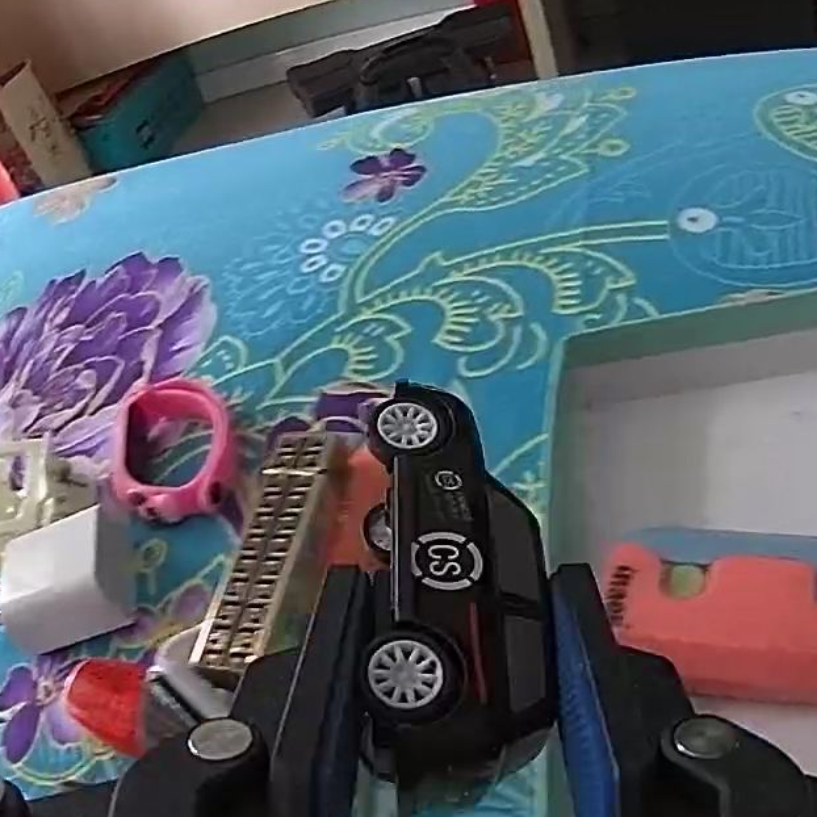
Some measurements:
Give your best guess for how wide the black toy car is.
0.023 metres
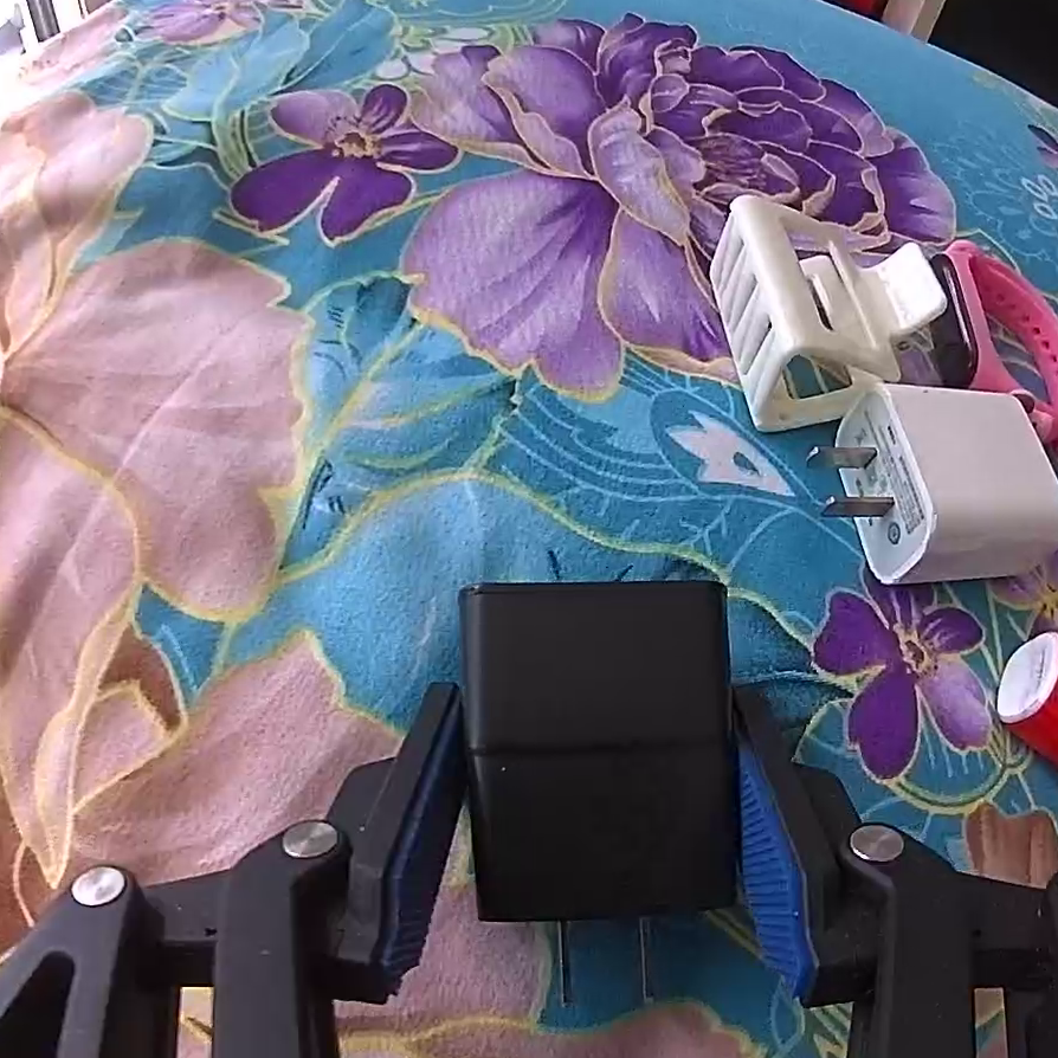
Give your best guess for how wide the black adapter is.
0.037 metres
